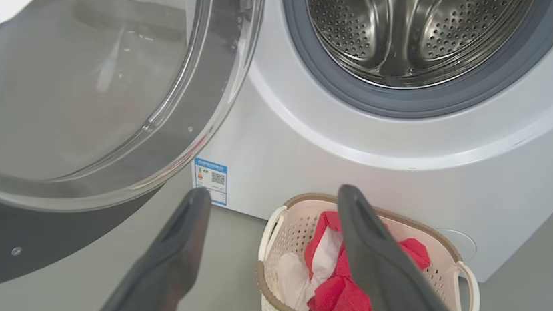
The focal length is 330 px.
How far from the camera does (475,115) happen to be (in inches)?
17.33

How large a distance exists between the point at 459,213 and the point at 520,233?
9.1 centimetres

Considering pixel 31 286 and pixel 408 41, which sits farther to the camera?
pixel 408 41

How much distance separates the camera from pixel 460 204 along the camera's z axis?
19.74 inches

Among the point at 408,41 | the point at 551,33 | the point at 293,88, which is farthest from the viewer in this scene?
the point at 408,41

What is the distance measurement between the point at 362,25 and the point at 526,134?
0.41 meters

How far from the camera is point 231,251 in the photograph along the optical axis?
0.58 meters

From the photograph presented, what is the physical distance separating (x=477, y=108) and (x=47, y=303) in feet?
2.20

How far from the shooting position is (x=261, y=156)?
1.838 ft

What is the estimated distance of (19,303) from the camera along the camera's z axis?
0.45 meters

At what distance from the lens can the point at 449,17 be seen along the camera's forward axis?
2.168 feet

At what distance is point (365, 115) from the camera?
502mm

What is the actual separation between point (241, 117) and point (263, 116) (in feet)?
0.12

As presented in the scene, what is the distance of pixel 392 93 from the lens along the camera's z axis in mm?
466

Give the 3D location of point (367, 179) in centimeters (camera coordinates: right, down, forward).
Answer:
(15.5, 4.0, 54.6)

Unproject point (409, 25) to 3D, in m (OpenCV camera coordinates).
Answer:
(0.292, -0.284, 0.713)

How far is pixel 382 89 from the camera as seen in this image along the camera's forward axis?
1.536 feet

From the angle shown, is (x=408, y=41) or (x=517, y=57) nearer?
(x=517, y=57)

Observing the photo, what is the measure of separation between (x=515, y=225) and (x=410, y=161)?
0.19 metres

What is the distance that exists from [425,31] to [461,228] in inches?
16.78

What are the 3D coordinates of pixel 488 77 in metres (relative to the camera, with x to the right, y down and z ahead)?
(0.274, -0.101, 0.416)

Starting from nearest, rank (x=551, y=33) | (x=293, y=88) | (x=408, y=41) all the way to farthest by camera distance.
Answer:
1. (x=551, y=33)
2. (x=293, y=88)
3. (x=408, y=41)
